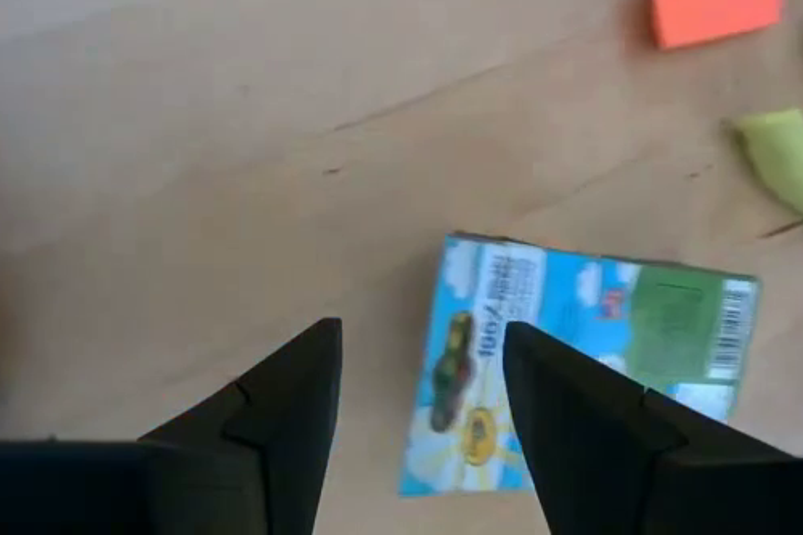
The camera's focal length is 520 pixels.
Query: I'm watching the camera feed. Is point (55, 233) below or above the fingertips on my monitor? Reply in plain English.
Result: In the image, point (55, 233) is above the fingertips.
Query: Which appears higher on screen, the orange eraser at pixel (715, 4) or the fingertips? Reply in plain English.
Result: In the picture, the orange eraser at pixel (715, 4) appears higher than the fingertips.
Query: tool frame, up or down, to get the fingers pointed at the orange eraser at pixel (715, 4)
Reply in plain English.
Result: In the end effector's frame, the vertical direction toward the orange eraser at pixel (715, 4) is up.
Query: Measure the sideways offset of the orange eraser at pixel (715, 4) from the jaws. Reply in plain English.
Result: The left-right offset of the orange eraser at pixel (715, 4) with respect to the end effector is 4.1 inches to the right.
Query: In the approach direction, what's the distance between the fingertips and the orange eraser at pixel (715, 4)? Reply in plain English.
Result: For the fingertips to be even with the orange eraser at pixel (715, 4), the arm must advance 3.6 inches.
